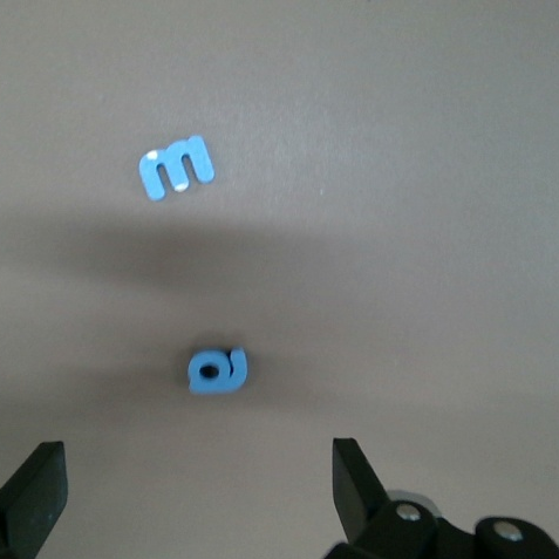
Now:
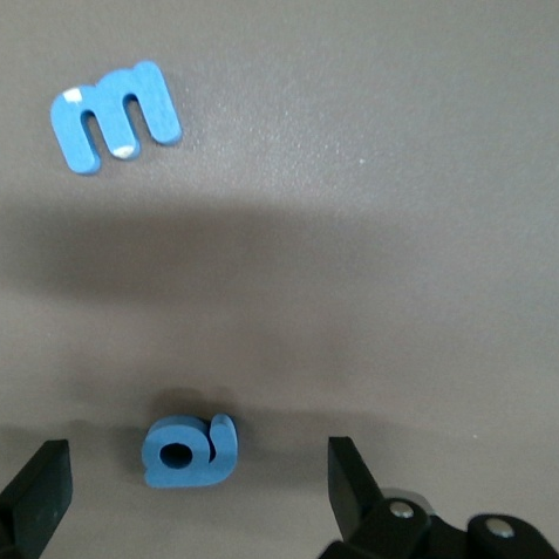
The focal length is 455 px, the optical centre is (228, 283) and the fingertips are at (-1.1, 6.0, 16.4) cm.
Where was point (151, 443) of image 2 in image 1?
[193, 365]
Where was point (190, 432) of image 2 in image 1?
[217, 358]
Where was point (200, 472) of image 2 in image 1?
[224, 383]
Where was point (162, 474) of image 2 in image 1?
[200, 384]
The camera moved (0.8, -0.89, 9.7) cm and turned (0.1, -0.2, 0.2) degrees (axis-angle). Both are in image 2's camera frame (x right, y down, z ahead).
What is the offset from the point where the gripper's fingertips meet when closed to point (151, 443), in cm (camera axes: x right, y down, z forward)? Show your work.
In image 1: (193, 365)
Lens distortion: small
Without the rotation = (193, 365) rotated by (-0.1, 0.2, -0.2) degrees = (195, 366)
Shift in y = 366 - 443 = -77 px
Pixels from centre = 366 - 283 = 83 px
Depth = (focal length · move down - pixels from centre · move ahead) / shift = (455 · (-0.89) - 83 · 9.7) / (-77) = (-404.95 - 805.1) / (-77) = -1210.05 / (-77) = 15.7 cm
Right of the camera = (x - centre x) · depth / focal length = (151 - 228) · 15.7 / 455 = -2.7 cm
Down from the camera = (y - centre y) · depth / focal length = (443 - 283) · 15.7 / 455 = 5.5 cm
From the fingertips = (right, down, depth) - fingertips = (-2.7, 5.5, 15.7) - (-1.1, 6.0, 16.4) = (-1.6, -0.5, -0.7) cm
Between the fingers? yes
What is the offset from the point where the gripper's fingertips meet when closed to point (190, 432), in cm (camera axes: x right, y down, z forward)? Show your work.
In image 1: (217, 358)
Lens distortion: small
Without the rotation = (217, 358) rotated by (-0.1, 0.2, -0.2) degrees = (219, 359)
Shift in y = 359 - 432 = -73 px
Pixels from centre = 359 - 283 = 76 px
Depth = (focal length · move down - pixels from centre · move ahead) / shift = (455 · (-0.89) - 76 · 9.7) / (-73) = (-404.95 - 737.2) / (-73) = -1142.15 / (-73) = 15.6 cm
Right of the camera = (x - centre x) · depth / focal length = (190 - 228) · 15.6 / 455 = -1.3 cm
Down from the camera = (y - centre y) · depth / focal length = (432 - 283) · 15.6 / 455 = 5.1 cm
From the fingertips = (right, down, depth) - fingertips = (-1.3, 5.1, 15.6) - (-1.1, 6.0, 16.4) = (-0.2, -0.9, -0.8) cm
Between the fingers? yes
